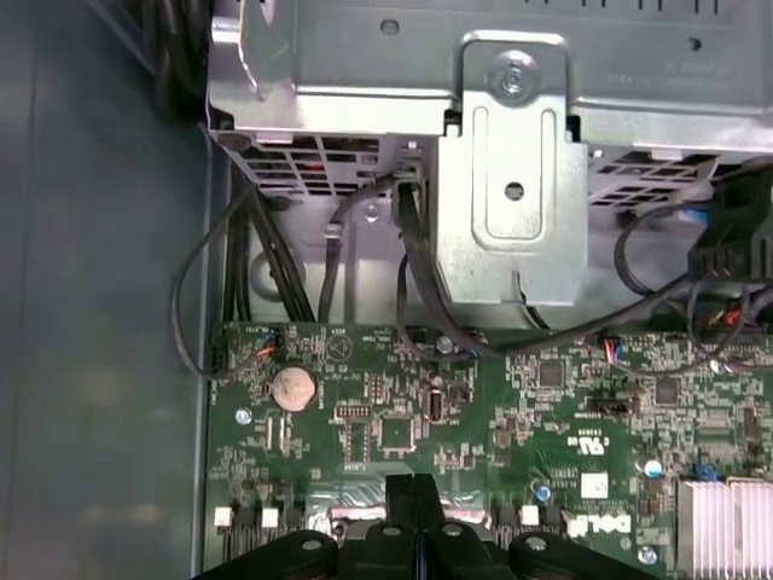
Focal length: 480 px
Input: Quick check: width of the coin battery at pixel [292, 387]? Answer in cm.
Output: 2.0 cm
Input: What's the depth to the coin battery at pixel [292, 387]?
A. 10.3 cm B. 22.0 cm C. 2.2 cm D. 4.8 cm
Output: B
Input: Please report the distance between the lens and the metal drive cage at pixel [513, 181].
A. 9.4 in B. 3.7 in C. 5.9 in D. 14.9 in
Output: C
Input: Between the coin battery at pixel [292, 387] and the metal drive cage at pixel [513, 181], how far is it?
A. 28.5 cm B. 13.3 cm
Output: B
